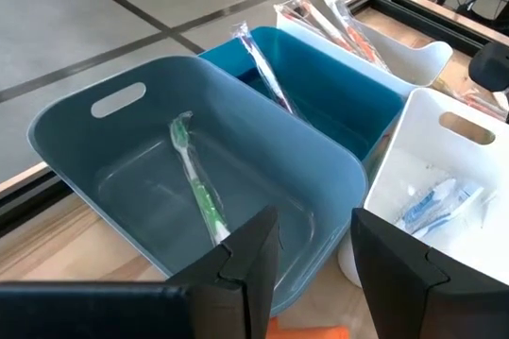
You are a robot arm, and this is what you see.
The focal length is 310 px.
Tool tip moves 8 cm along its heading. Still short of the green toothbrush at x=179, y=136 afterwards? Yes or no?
Yes
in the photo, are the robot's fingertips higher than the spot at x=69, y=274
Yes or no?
Yes.
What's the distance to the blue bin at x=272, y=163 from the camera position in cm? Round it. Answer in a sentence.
Looking through the camera, the blue bin at x=272, y=163 is about 28 cm away.
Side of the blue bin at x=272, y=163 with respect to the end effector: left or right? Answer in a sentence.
The blue bin at x=272, y=163 is positioned to the gripper's left.
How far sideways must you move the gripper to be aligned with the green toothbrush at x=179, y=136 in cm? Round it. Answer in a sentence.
The lateral shift required before the jaws line up with the green toothbrush at x=179, y=136 is 11 cm left.
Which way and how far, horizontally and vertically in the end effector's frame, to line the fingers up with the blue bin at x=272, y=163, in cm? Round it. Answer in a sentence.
In the gripper frame, pointing the fingers straight at the blue bin at x=272, y=163 calls for a shift of 2 cm left and 3 cm down.
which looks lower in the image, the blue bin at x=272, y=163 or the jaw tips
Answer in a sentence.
In the image, the jaw tips appear lower than the blue bin at x=272, y=163.
